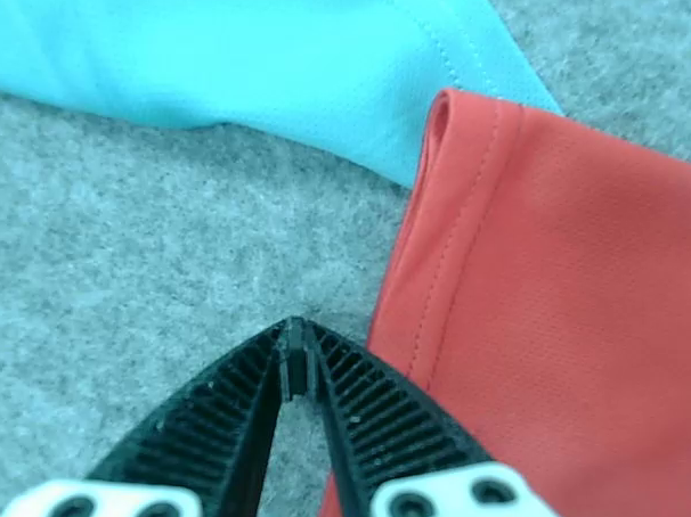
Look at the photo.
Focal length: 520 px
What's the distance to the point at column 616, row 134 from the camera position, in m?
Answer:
Roughly 0.130 m
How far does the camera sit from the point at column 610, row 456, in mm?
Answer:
Roughly 134 mm
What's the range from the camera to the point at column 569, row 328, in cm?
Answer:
Roughly 12.7 cm
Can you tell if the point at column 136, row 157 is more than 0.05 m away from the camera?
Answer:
Yes
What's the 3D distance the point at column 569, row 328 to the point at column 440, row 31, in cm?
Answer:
Roughly 7.6 cm
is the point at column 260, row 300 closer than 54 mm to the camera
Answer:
No
